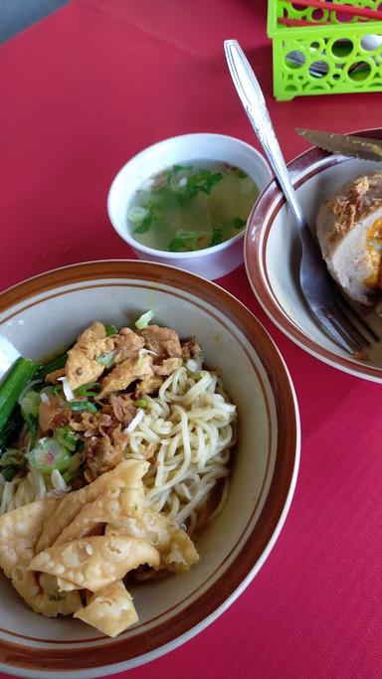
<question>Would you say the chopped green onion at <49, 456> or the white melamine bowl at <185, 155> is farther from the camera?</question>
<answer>the white melamine bowl</answer>
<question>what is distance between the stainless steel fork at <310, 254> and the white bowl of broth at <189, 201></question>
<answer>97 millimeters</answer>
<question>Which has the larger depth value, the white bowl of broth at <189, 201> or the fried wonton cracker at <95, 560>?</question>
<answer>the white bowl of broth</answer>
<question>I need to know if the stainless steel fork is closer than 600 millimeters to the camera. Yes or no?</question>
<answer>yes</answer>
